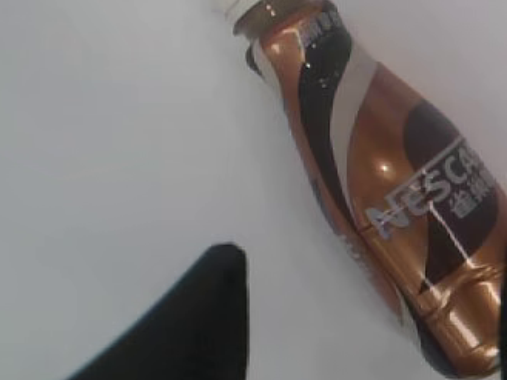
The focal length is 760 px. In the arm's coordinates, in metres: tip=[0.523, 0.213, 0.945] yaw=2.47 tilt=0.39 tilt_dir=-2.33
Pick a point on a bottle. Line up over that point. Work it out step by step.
Bottle: pixel (418, 211)
Going straight down, the gripper lands at: (354, 201)
Offset right in the image ≈ 0.021 m
Offset up in the image ≈ -0.002 m
Image right, in the arm's axes = (cos(yaw), sin(yaw)) = (cos(2.47), sin(2.47)) = (-0.783, 0.622)
Image up, in the arm's axes = (-sin(yaw), cos(yaw)) = (-0.622, -0.783)
Move = offset right × image right + offset up × image up = 0.021 × (-0.783, 0.622) + (-0.002) × (-0.622, -0.783) = (-0.015, 0.015) m
Goal = tip + move = (0.523, 0.213) + (-0.015, 0.015) = (0.508, 0.228) m
Distance to move = √((-0.015)² + 0.015²) = 0.021 m
Lined up to begin with (within 0.02 m)? 0.021 ≥ 0.02, so no
